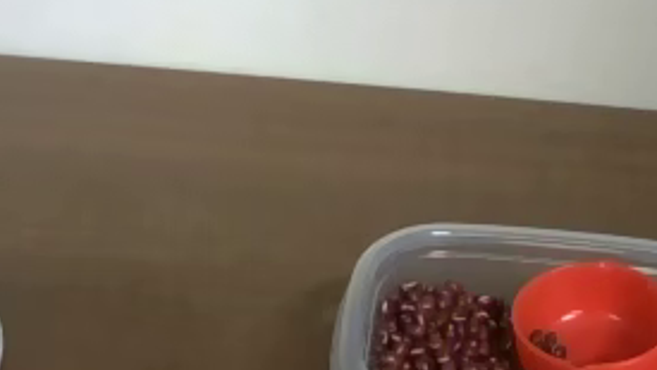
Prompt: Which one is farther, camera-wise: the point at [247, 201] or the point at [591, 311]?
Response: point at [247, 201]

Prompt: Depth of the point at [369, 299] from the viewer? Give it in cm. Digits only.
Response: 27.5

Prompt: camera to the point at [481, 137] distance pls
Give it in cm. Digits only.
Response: 54.7

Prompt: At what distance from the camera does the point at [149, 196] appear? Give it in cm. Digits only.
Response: 46.8

